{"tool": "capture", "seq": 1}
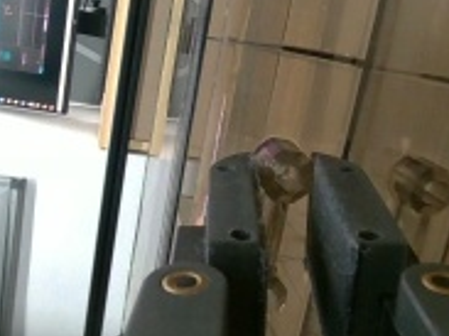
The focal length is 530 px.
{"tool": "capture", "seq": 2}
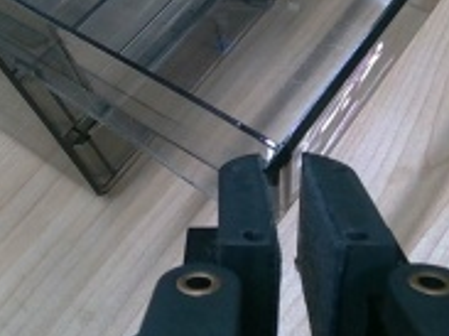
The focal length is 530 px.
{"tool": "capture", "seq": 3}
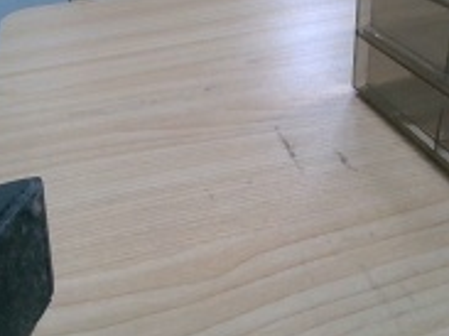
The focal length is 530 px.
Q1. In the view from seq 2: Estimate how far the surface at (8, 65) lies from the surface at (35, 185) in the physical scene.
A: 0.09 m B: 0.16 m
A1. A

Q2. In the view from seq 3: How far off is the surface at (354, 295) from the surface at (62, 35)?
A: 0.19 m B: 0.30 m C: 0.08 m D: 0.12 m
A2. B

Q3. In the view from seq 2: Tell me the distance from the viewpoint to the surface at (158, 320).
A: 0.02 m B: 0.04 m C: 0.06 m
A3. C

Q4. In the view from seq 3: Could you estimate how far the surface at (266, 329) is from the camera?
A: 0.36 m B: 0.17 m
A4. B

